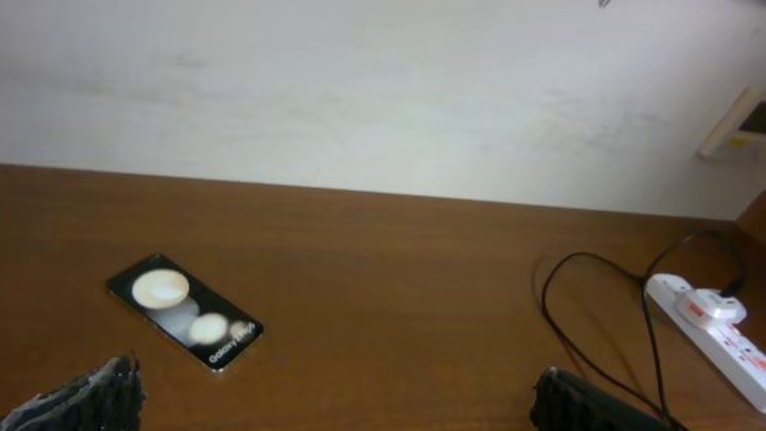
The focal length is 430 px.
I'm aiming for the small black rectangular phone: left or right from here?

Left

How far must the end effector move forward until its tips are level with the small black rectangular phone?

28.8 centimeters

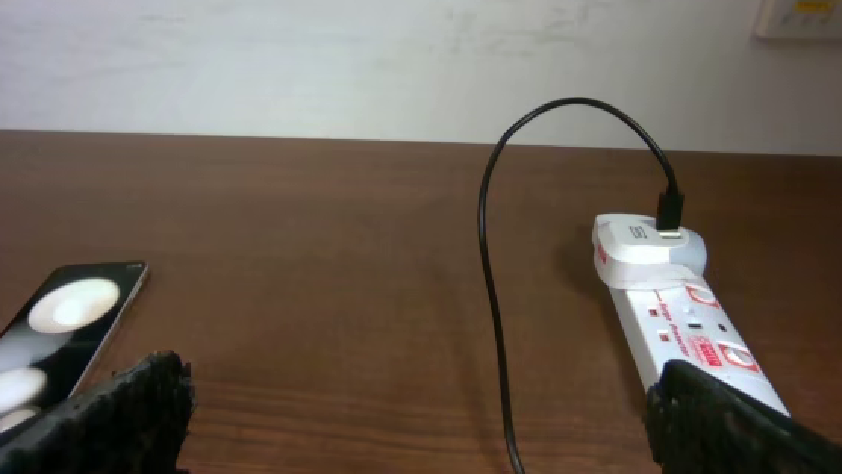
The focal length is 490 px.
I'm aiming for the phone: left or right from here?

Left

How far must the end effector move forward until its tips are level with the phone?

15.6 centimeters

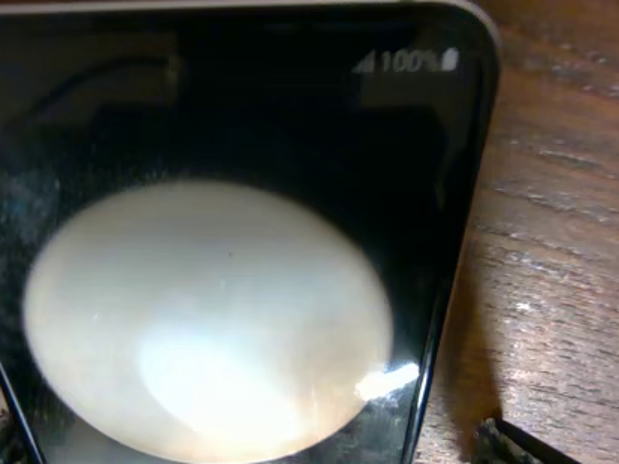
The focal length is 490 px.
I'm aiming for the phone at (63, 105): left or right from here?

Left

